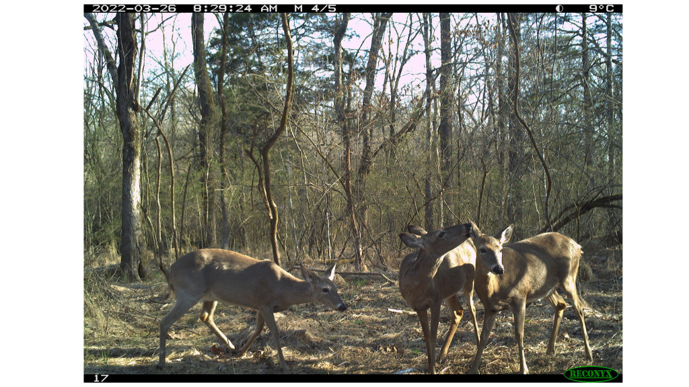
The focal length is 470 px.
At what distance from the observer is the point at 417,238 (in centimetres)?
510

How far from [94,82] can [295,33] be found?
5248mm

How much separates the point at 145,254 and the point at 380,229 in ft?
16.7

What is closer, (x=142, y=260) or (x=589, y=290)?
(x=589, y=290)

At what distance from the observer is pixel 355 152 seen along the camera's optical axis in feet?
31.9

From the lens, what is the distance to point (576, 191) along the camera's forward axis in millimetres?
8312

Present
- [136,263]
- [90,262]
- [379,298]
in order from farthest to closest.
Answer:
1. [136,263]
2. [379,298]
3. [90,262]

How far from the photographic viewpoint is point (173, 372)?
5027 millimetres

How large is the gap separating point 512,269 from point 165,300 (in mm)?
5451

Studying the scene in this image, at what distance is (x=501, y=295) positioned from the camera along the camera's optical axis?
17.0 feet

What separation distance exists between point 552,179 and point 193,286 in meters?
6.67

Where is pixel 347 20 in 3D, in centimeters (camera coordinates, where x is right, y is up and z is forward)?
(8, 455, 1223)

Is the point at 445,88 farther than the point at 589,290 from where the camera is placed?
Yes

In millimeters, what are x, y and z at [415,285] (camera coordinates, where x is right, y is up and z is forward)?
(789, -1029, 5184)

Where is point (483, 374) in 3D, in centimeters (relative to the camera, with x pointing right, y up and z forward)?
(135, -177, 454)

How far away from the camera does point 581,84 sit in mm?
8320

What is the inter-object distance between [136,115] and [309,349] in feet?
20.4

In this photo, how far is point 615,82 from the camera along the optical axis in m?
6.95

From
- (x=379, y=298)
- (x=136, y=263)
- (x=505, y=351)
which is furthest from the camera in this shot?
(x=136, y=263)

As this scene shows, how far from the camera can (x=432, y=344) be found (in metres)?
5.04

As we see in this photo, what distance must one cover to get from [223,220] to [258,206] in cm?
135

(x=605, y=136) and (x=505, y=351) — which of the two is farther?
(x=605, y=136)

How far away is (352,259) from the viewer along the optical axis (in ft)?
32.2
